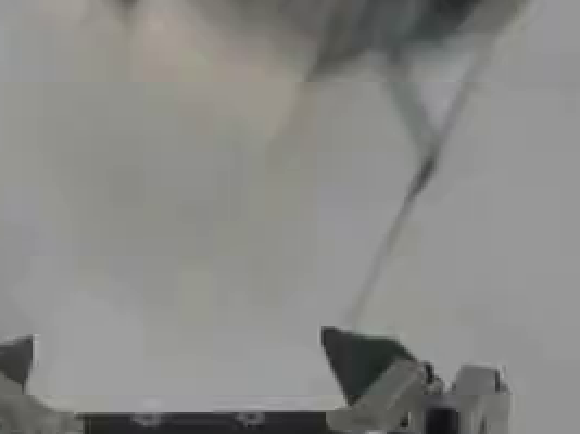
Query: Can you tell if the spot at column 528, row 350 is closer to the camera than the spot at column 157, row 179? Return a boolean.
Result: false
Query: Is the spot at column 381, row 228 set back farther from the camera than the spot at column 324, row 27? Return a boolean.
Result: true
Query: For this image, is the camera closer to the spot at column 472, row 126 or not, when compared with the spot at column 68, row 328? Return a boolean.
Result: false
Query: Measure the spot at column 316, row 343 to the spot at column 157, row 179, straight line. [cm]
Result: 19.1 centimeters
Query: From this vantage point, how far off is the spot at column 316, row 343? [cm]
Result: 58.2 centimeters
